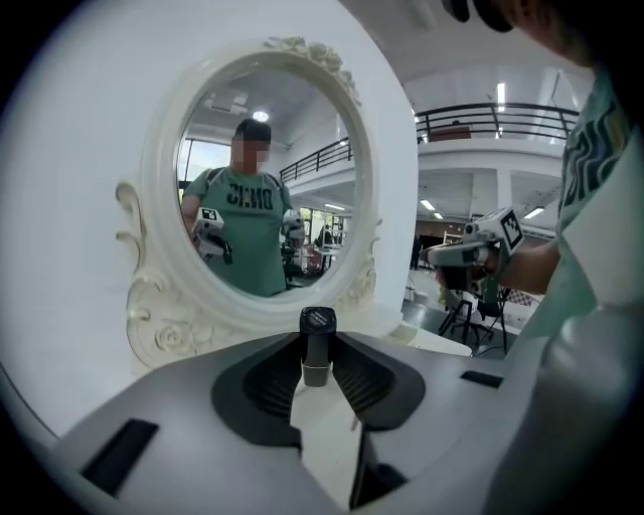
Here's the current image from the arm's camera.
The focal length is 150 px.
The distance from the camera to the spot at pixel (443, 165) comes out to 192.9 centimetres.
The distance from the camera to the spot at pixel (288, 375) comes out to 8.3 centimetres.
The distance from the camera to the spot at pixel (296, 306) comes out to 33.4 centimetres.
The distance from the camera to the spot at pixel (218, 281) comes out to 22.3 centimetres.
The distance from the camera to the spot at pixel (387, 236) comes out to 59.0 centimetres.
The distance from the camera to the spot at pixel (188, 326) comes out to 18.4 centimetres.
